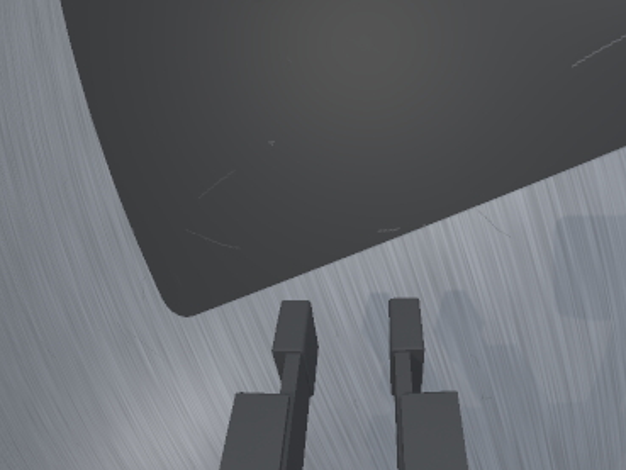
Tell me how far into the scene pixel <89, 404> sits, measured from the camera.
Somewhere near 27.9 centimetres.
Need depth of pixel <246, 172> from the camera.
20.1 centimetres or so.
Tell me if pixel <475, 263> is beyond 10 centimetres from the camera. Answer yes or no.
Yes
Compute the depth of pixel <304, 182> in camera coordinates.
About 19.3 centimetres from the camera.
